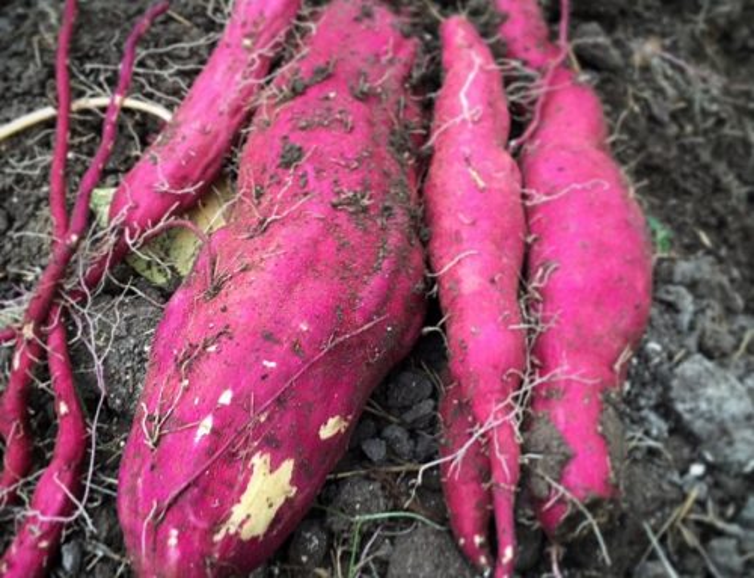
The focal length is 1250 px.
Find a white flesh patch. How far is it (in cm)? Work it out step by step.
Pixel: (260, 498)
Edge pixels: (219, 541), (287, 459)
Size in pixels = √((287 - 219)² + (541 - 459)²) = 107 px
Physical size ≈ 4.2 cm
Depth = focal length × physical size / size in pixels = 1250 × 4.2 / 107 = 49.1 cm
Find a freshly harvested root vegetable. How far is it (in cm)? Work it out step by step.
Pixel: (465, 477)
Edge pixels: (451, 384), (481, 571)
Size in pixels = √((481 - 451)² + (571 - 384)²) = 189 px
Physical size ≈ 8.0 cm
Depth = focal length × physical size / size in pixels = 1250 × 8.0 / 189 = 52.9 cm
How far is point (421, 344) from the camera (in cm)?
57.9
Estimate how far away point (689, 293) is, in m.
0.63
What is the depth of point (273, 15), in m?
0.62
